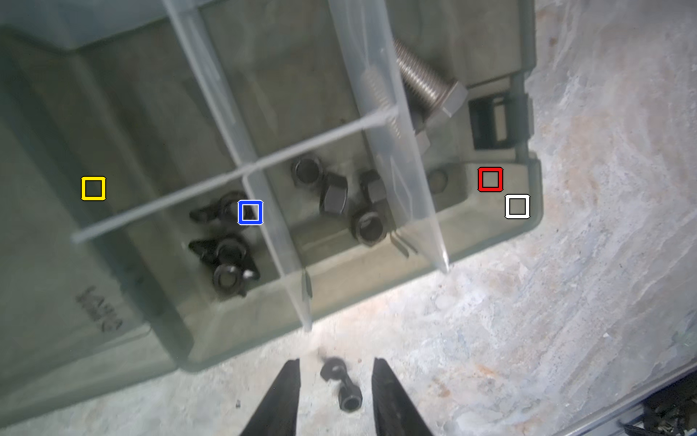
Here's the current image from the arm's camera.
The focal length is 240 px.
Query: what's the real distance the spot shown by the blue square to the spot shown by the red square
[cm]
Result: around 14.4 centimetres
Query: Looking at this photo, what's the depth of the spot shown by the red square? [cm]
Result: around 14.6 centimetres
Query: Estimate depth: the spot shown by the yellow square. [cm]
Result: around 10.5 centimetres
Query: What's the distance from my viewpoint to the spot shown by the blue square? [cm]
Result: around 14.2 centimetres
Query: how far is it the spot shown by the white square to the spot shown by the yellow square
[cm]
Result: around 20.6 centimetres
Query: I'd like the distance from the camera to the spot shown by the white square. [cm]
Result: around 13.2 centimetres
